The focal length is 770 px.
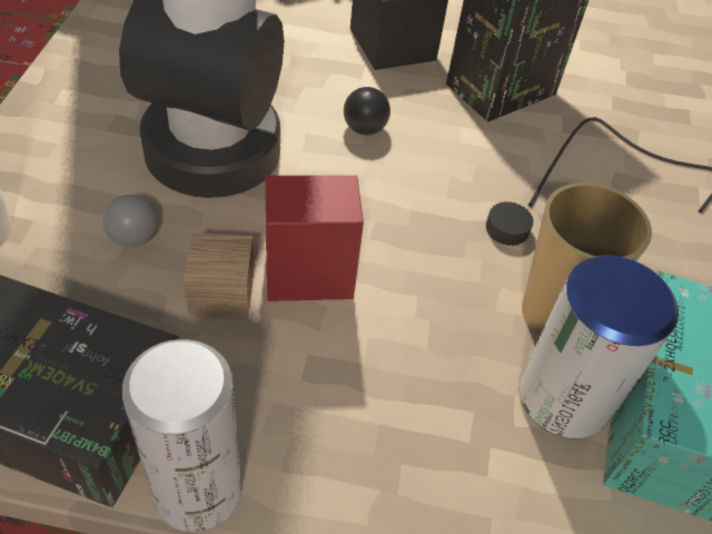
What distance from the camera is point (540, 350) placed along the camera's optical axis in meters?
0.495

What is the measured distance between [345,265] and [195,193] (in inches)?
6.23

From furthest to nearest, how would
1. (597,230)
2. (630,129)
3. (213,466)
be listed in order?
(630,129), (597,230), (213,466)

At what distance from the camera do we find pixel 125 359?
471 millimetres

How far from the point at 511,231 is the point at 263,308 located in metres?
0.209

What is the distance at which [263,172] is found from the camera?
2.103 ft

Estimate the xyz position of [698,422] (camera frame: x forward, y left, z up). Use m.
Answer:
(0.456, -0.203, -0.092)

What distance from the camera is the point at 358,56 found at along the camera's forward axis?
0.779 metres

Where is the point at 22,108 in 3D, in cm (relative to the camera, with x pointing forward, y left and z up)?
(68.8, 29.8, 14.2)

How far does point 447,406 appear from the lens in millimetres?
530

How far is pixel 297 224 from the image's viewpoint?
51.1cm

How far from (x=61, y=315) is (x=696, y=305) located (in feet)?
1.362

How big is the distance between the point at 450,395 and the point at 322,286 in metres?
0.121

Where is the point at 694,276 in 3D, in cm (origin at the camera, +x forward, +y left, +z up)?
(62.6, -27.6, -0.8)

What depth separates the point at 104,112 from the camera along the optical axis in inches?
27.30

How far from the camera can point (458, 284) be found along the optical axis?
23.64 inches

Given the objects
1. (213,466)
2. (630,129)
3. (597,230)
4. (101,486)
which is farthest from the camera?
(630,129)

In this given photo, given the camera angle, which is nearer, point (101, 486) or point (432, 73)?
point (101, 486)

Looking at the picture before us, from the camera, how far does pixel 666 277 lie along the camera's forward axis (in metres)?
0.527

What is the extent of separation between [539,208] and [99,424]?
0.401m

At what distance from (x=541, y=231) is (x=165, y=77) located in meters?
0.293

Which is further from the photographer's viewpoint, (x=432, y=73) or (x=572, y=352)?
(x=432, y=73)
